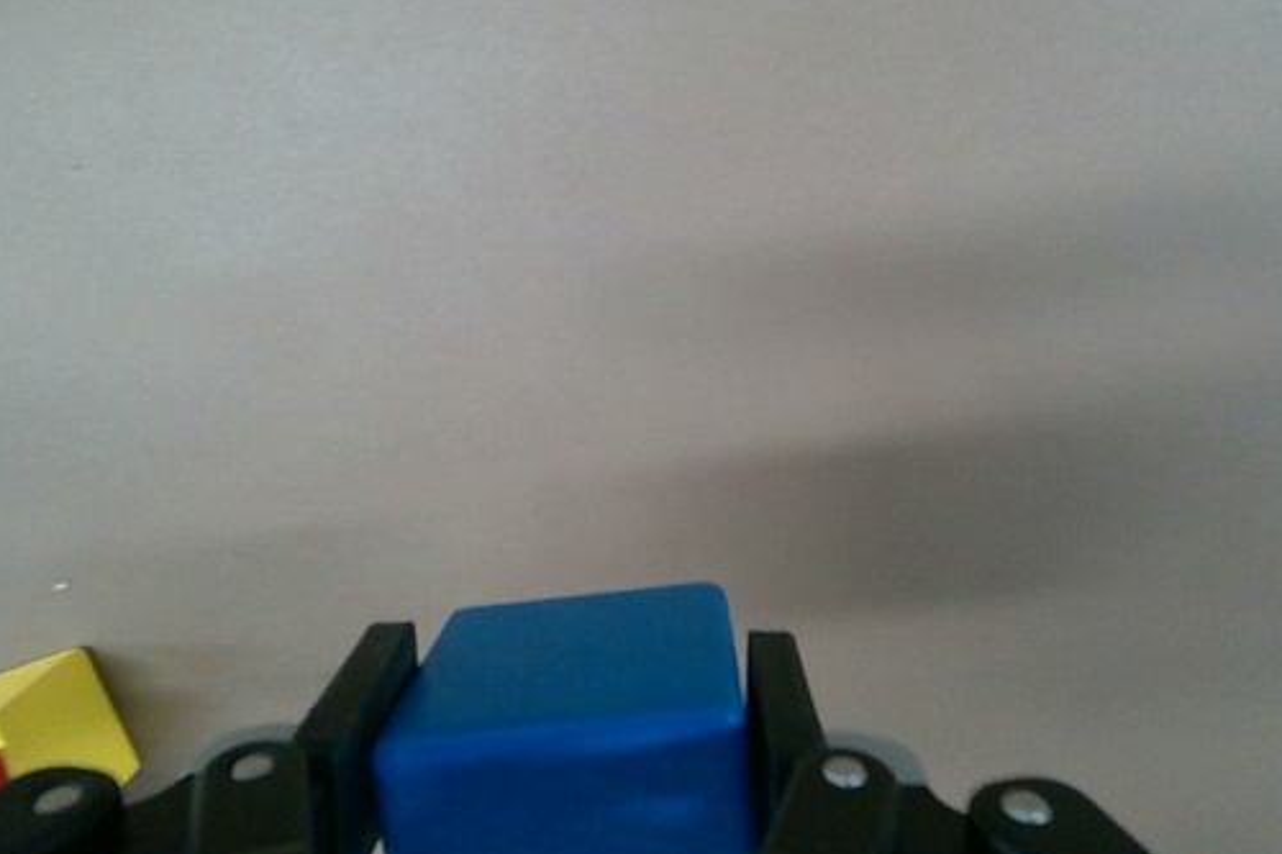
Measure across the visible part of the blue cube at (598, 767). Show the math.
True span ≈ 4.6 cm
Endpoints: (379, 788), (744, 754)
Span in the image = √((744 - 379)² + (788 - 754)²) = 367 px
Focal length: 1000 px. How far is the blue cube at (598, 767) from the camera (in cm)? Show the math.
Distance from the camera = focal length × true span / span in the image = 1000 × 4.6 / 367 = 12.5 cm
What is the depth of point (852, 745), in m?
0.118
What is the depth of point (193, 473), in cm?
33.1
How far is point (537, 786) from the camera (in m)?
0.124
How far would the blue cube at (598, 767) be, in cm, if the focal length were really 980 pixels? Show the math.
Distance from the camera = focal length × true span / span in the image = 980 × 4.6 / 367 = 12.3 cm
